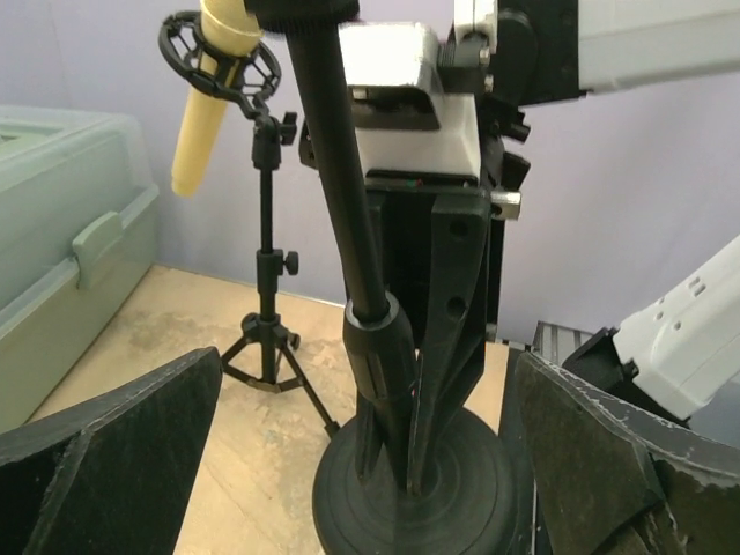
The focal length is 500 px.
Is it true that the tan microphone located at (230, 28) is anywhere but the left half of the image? No
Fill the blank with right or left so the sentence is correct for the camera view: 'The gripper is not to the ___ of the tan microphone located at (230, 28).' Left
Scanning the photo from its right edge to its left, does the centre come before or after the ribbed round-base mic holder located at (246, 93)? Before
